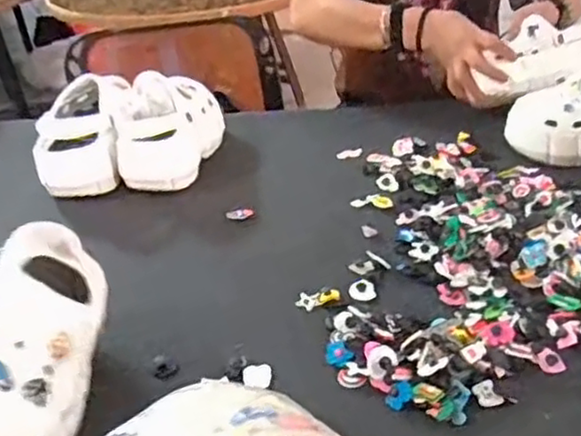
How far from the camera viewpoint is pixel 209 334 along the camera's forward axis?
675mm

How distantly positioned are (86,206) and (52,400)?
0.440 metres

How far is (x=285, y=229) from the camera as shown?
81.8cm

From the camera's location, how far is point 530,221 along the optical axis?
2.441 ft

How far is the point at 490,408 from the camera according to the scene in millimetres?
535

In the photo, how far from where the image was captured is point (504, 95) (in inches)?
39.64

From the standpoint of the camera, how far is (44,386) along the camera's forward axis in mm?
505

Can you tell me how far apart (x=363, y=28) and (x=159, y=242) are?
0.509 meters

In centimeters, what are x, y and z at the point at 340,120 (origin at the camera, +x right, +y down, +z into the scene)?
(8.2, -15.6, 110.3)

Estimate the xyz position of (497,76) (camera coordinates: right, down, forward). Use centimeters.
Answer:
(30.0, -20.5, 96.9)

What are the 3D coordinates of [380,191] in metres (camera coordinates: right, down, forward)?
(0.117, -0.034, 0.872)

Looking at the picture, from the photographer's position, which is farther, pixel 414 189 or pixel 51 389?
pixel 414 189

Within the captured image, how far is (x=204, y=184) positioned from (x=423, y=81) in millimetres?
564

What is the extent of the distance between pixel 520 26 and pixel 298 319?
65.2cm

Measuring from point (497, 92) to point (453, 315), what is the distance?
486 millimetres

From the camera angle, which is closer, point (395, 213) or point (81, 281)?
point (81, 281)

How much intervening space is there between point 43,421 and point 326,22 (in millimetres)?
815

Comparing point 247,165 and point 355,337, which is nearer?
point 355,337

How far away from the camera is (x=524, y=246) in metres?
0.714

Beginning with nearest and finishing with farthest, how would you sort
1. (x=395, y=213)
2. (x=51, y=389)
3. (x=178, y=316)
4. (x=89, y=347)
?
(x=51, y=389)
(x=89, y=347)
(x=178, y=316)
(x=395, y=213)

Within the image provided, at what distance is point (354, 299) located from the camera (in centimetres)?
68.3

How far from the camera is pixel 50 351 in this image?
1.707ft

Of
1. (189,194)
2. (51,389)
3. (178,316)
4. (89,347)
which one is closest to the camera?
(51,389)
